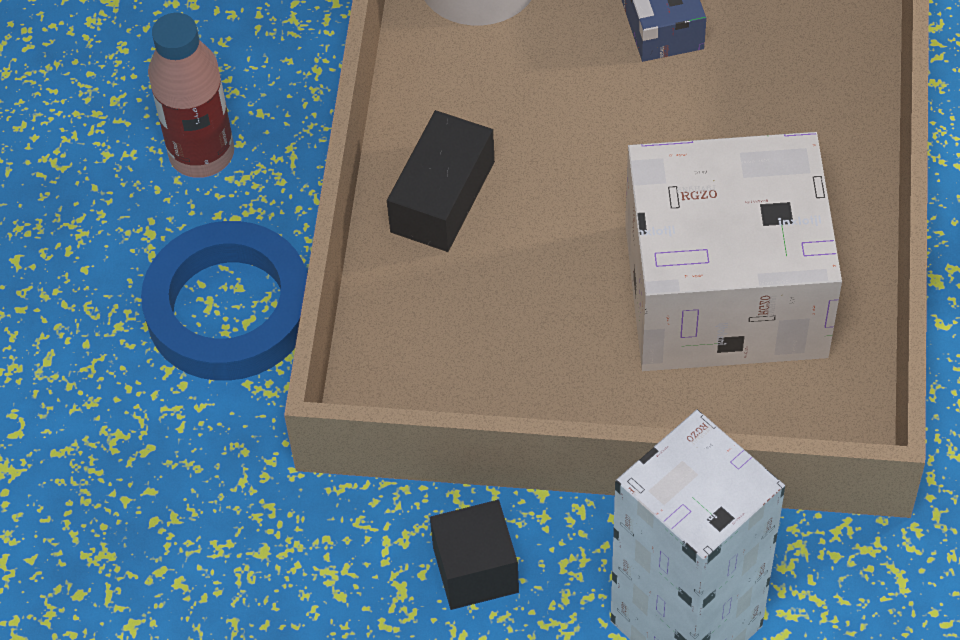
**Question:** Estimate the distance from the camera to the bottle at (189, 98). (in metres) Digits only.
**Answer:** 1.64

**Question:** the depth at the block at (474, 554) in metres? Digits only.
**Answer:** 1.50

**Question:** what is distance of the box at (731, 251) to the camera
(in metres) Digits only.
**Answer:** 1.55

